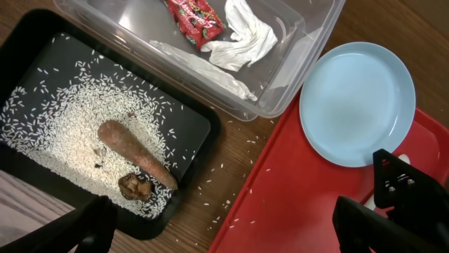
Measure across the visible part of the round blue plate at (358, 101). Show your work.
Physical size: about 19.0 cm
Opposite edges: (325, 158), (390, 51)
Size in pixels = sqrt((390 - 325)^2 + (158 - 51)^2) = 125 px
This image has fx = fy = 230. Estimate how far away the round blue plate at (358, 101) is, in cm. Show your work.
Depth = focal length * physical size / size in pixels = 230 * 19.0 / 125 = 35.0 cm
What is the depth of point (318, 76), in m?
0.34
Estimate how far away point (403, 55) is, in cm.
38.6
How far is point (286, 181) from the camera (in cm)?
34.6
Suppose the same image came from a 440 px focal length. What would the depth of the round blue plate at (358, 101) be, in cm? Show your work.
Depth = focal length * physical size / size in pixels = 440 * 19.0 / 125 = 66.9 cm
